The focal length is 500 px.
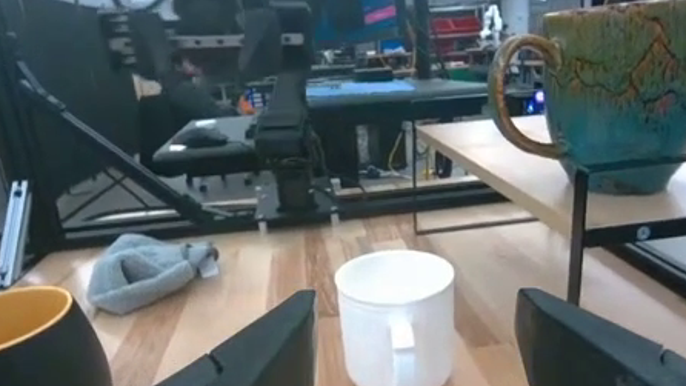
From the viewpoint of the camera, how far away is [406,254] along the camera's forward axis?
397 mm

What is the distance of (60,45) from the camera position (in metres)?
3.72

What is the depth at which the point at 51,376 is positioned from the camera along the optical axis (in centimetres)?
29.1

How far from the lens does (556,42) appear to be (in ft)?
0.99

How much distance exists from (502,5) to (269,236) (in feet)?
14.14

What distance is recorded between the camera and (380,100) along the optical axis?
1127 mm

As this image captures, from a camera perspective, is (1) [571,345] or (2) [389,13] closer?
(1) [571,345]

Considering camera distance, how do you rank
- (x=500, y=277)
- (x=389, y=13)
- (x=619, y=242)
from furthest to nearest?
(x=389, y=13) > (x=500, y=277) > (x=619, y=242)

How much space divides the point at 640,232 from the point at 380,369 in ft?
0.61

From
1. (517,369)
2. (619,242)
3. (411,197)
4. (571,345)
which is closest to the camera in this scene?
(571,345)

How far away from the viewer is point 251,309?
0.52m

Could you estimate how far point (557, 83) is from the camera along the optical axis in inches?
12.18

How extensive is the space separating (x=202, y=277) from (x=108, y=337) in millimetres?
137

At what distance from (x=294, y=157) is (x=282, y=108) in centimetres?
7.4

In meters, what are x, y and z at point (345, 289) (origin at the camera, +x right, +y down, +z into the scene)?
(0.002, 0.068, 0.347)

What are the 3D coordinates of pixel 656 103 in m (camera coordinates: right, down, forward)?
(0.180, -0.051, 0.279)

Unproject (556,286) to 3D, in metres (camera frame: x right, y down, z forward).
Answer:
(0.225, 0.099, 0.509)

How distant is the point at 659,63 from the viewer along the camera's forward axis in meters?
0.27

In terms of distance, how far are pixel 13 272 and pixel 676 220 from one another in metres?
0.72

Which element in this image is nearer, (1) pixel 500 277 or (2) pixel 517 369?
(2) pixel 517 369

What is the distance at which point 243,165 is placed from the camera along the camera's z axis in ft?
3.50

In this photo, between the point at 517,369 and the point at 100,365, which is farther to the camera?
the point at 517,369

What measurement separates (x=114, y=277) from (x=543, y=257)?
490 millimetres
